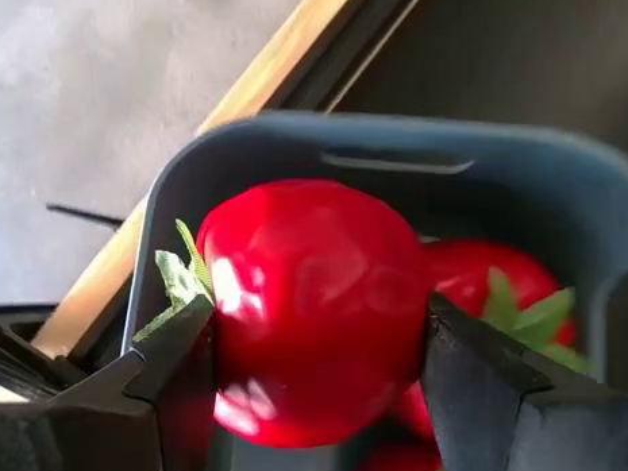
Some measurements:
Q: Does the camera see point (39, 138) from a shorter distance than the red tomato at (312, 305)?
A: No.
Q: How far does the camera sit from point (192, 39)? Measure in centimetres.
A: 113.8 centimetres.
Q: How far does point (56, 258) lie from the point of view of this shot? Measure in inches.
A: 42.2 inches.
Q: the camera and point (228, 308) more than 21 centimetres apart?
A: No.
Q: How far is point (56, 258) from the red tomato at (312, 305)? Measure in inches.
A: 46.9 inches.
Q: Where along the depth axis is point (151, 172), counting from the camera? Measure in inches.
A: 43.0 inches.
